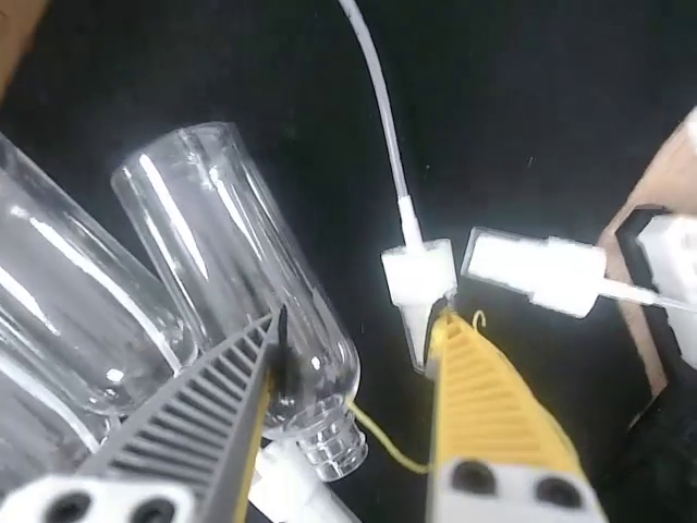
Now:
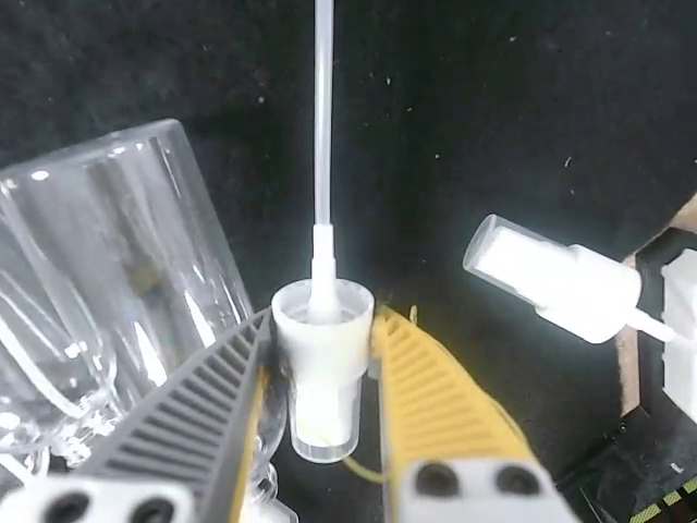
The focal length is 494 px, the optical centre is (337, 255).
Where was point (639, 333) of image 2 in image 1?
[644, 308]
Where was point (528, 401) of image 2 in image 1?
[556, 386]
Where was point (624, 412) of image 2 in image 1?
[655, 393]
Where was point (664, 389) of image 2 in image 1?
[683, 357]
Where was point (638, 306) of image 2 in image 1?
[631, 278]
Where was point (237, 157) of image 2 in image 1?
[277, 184]
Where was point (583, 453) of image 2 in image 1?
[624, 442]
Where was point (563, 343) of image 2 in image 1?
[574, 323]
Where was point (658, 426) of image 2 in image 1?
[689, 403]
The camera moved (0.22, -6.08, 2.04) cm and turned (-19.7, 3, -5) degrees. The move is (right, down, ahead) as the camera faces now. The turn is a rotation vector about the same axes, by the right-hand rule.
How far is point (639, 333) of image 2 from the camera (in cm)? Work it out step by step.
Same point in image 1: (644, 308)
Lens distortion: small
With the camera's turn undone = (644, 308) rotated by (19.7, -3, 5) degrees = (615, 162)
Disparity in y = 162 - 333 = -171 px
Pixels from centre = 162 - 255 = -93 px
Depth = (focal length × move down - pixels from centre × move ahead) / disparity = (494 × (-6.08) - (-93) × 2.04) / (-171) = (-3003.52 - (-189.72)) / (-171) = -2813.8 / (-171) = 16.5 cm
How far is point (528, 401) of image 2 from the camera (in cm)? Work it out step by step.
Same point in image 1: (556, 386)
Lens distortion: small
With the camera's turn undone = (556, 386) rotated by (19.7, -3, 5) degrees = (514, 229)
Disparity in y = 229 - 401 = -172 px
Pixels from centre = 229 - 255 = -26 px
Depth = (focal length × move down - pixels from centre × move ahead) / disparity = (494 × (-6.08) - (-26) × 2.04) / (-172) = (-3003.52 - (-53.04)) / (-172) = -2950.48 / (-172) = 17.2 cm
